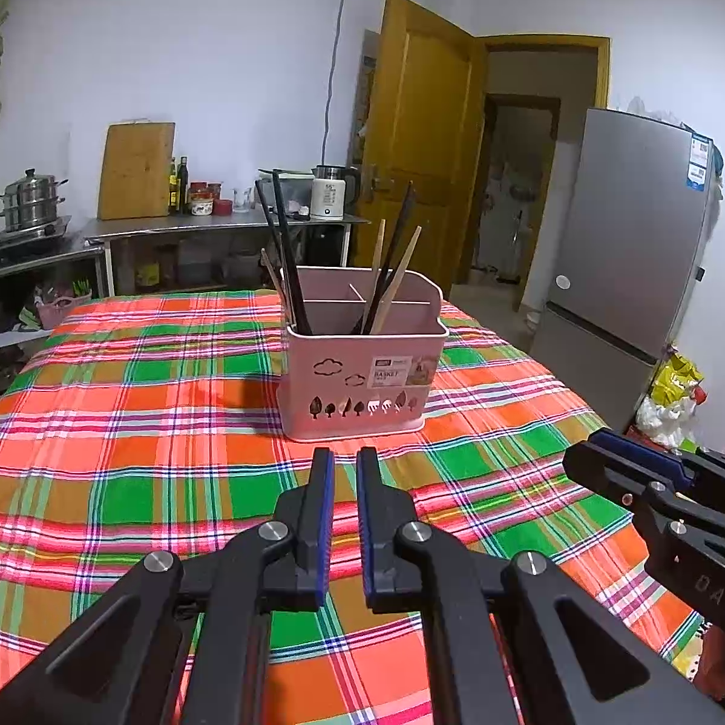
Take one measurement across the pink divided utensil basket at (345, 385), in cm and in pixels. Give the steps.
True size ≈ 14.2 cm
Edges: (283, 352), (438, 361)
Apparent size = √((438 - 283)² + (361 - 352)²) = 155 px
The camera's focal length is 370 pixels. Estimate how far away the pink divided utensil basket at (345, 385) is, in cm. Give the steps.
Distance = focal length × true size / apparent size = 370 × 14.2 / 155 = 33.9 cm
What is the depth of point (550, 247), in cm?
270.1
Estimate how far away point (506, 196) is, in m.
3.50
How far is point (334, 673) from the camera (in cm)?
16.3
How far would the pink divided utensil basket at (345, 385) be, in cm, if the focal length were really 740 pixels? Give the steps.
Distance = focal length × true size / apparent size = 740 × 14.2 / 155 = 67.8 cm
